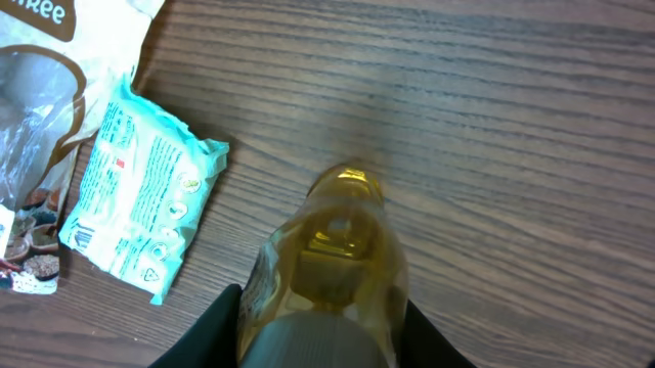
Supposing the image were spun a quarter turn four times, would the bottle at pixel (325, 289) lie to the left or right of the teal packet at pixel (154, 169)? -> right
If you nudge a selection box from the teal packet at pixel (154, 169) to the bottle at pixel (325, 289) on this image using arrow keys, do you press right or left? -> right
